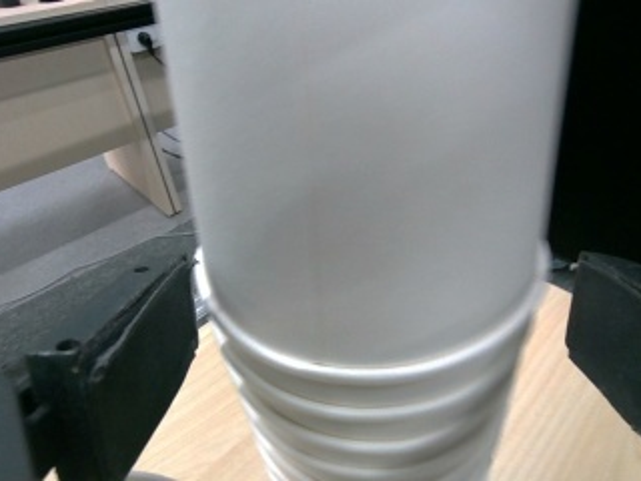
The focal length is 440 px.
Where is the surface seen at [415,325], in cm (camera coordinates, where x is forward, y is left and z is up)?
(6.8, -1.5, -1.4)

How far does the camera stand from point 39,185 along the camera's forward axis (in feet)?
6.309

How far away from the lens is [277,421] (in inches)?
3.41

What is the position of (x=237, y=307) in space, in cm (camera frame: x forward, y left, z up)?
(7.7, 1.4, -1.2)

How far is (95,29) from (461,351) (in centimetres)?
96.7

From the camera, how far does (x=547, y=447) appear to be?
0.313 meters

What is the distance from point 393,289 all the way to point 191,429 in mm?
346

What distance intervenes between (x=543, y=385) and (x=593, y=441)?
0.172 feet

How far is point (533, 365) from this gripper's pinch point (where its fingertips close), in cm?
32.0

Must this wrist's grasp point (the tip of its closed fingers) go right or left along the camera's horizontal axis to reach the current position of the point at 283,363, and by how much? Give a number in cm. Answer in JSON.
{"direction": "left", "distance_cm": 2.3}

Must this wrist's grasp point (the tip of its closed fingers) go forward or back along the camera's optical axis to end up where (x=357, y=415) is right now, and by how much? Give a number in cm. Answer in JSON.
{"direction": "back", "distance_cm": 3.5}

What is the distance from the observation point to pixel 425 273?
0.209 ft

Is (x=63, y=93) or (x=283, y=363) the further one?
(x=63, y=93)

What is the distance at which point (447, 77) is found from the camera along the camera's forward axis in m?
0.050

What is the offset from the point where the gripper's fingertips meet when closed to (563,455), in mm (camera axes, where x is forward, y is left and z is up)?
(194, -162, -151)

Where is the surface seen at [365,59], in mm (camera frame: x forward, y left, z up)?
(49, -5, 21)

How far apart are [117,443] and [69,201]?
2015 millimetres

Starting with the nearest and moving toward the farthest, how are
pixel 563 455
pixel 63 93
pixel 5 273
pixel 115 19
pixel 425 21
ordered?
pixel 425 21 < pixel 563 455 < pixel 115 19 < pixel 63 93 < pixel 5 273

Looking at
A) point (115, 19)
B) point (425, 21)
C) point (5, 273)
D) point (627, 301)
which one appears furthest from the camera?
point (5, 273)

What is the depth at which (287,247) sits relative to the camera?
0.064m

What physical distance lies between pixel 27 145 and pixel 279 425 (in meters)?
1.469

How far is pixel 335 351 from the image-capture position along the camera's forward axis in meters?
0.072

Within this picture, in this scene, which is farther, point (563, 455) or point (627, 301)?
point (563, 455)

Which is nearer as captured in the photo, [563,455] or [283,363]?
[283,363]

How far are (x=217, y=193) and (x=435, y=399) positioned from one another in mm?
52

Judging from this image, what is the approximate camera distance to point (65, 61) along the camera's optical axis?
1249 millimetres

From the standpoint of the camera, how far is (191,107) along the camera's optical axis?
62 mm
